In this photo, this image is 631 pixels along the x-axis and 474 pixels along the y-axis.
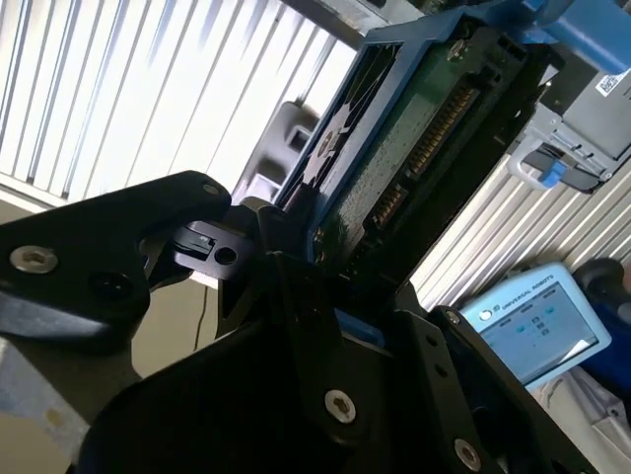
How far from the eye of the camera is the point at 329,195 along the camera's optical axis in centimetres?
12.5

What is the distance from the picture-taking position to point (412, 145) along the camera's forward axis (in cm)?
9.8

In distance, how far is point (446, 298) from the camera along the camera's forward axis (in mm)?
585

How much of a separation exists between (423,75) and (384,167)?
0.03 meters

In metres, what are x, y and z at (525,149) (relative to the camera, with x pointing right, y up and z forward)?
(0.183, 0.079, 0.337)

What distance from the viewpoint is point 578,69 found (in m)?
0.30

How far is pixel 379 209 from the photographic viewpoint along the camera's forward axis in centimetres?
10.2

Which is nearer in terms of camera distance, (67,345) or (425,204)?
(67,345)

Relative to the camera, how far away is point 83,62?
0.41 m

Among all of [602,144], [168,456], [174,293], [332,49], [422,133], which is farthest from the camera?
[174,293]

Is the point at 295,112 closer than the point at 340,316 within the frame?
No

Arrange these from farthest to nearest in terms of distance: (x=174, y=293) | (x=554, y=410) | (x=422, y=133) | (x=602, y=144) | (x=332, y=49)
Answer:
(x=554, y=410)
(x=174, y=293)
(x=332, y=49)
(x=602, y=144)
(x=422, y=133)

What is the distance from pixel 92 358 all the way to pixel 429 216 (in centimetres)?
8.0

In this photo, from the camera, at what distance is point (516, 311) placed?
1.843 feet

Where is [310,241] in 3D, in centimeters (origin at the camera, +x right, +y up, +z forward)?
(-0.2, 0.0, 12.3)

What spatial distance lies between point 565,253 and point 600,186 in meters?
0.28

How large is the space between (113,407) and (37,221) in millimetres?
38

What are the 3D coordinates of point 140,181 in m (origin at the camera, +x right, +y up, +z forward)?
(-0.216, 0.073, 0.475)

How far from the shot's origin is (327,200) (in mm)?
125

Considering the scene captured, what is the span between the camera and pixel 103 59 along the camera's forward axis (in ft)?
1.35

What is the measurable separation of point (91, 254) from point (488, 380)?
0.10 m

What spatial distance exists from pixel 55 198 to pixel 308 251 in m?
0.49

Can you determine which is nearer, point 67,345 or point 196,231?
point 67,345
